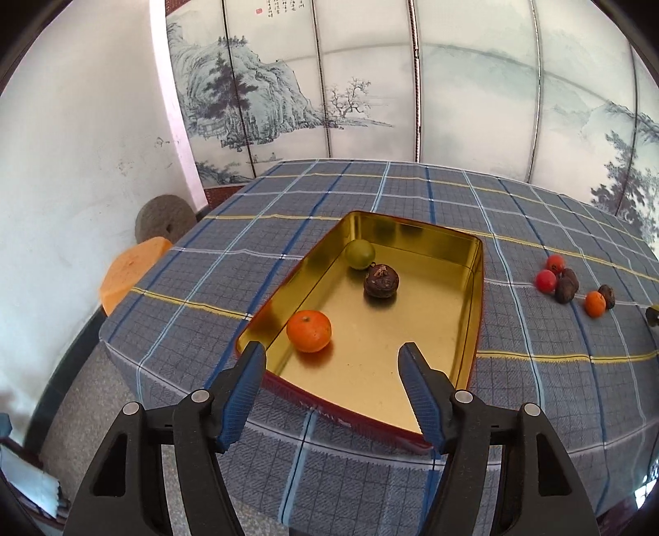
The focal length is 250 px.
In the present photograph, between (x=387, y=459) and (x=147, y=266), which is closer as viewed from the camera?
(x=387, y=459)

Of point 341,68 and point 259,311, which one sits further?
point 341,68

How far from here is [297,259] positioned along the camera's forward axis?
343 mm

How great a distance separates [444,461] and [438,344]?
0.366 feet

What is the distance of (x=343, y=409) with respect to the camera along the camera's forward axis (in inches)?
5.57

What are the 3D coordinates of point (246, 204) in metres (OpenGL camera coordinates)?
(-0.180, 0.160, -0.503)

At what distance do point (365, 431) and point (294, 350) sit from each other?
0.11 m

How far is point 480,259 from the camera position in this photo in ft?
0.81

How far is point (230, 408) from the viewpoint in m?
0.07

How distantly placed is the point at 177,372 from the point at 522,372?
35.0cm

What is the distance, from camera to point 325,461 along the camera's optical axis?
157 millimetres

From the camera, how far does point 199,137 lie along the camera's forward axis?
130.3 cm

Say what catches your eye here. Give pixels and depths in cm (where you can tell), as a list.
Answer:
- dark brown fruit (381, 281): 26.3 cm
- orange stool (132, 268): 68.1 cm
- gold tin tray (474, 289)
- round grey stone (163, 217): 133.2 cm
- green fruit (359, 255): 29.2 cm

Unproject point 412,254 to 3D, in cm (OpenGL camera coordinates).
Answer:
(10.9, 3.3, -32.4)

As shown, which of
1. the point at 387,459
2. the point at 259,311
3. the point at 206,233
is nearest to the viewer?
the point at 387,459

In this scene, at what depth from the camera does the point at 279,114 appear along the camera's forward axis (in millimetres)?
1112

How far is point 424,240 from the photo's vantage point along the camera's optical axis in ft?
1.00

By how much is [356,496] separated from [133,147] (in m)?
1.81
